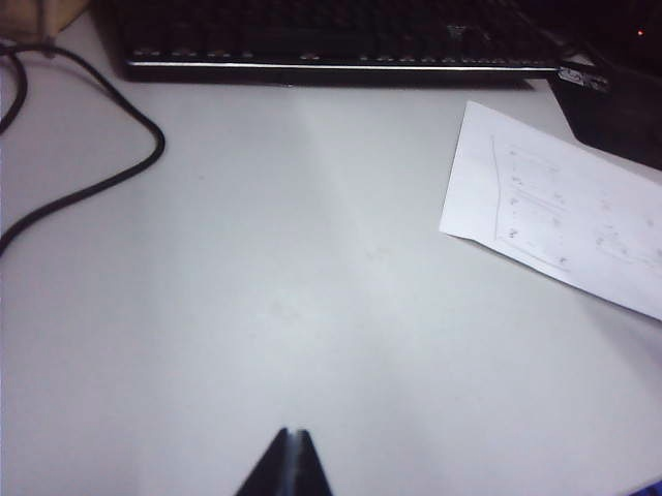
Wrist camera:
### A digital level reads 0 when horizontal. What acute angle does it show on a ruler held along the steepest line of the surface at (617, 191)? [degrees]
1

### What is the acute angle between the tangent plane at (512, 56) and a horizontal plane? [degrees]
15

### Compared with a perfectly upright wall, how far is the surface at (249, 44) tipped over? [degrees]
25

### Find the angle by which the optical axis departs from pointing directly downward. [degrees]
45

